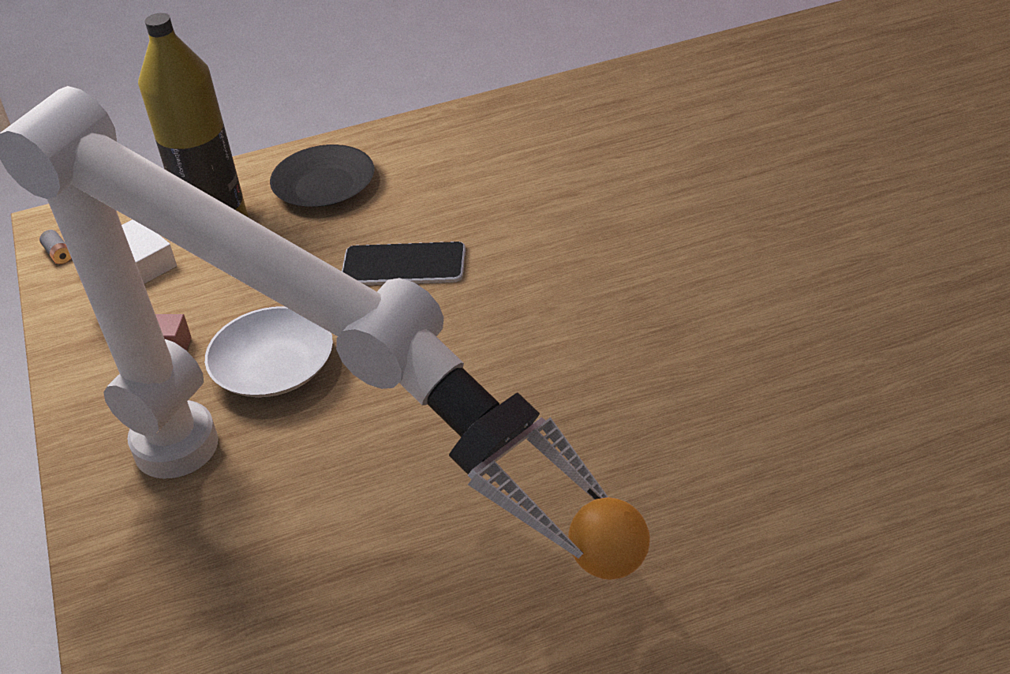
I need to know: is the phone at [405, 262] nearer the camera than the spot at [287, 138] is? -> Yes
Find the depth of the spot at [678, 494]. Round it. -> About 1.4 meters
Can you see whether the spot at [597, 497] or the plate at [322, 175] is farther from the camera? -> The plate at [322, 175]
